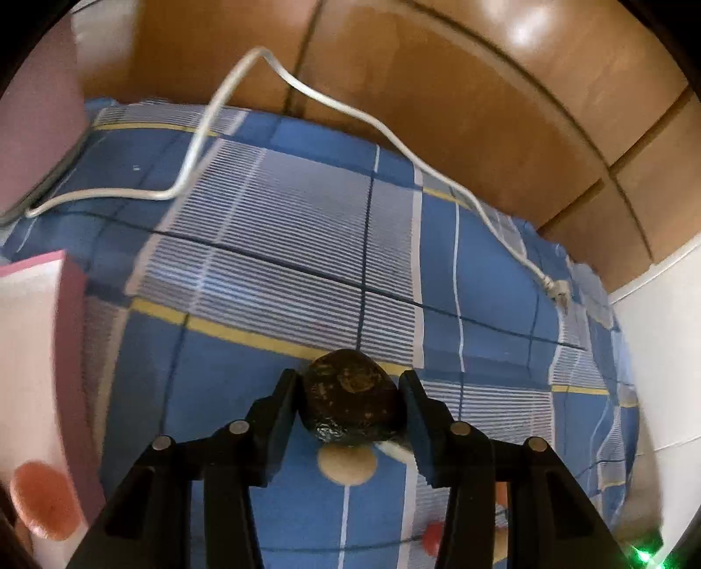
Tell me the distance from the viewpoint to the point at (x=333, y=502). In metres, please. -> The distance from the camera to the point at (x=333, y=502) is 0.112 metres.
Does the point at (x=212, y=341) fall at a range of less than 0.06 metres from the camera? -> no
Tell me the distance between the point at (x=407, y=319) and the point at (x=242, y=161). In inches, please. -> The distance separating the point at (x=407, y=319) and the point at (x=242, y=161) is roughly 6.7 inches.
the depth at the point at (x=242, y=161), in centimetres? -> The range from the camera to the point at (x=242, y=161) is 17.3 centimetres.
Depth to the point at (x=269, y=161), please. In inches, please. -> The distance between the lens and the point at (x=269, y=161) is 7.2 inches.
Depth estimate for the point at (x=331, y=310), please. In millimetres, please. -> Looking through the camera, the point at (x=331, y=310) is about 154 millimetres away.
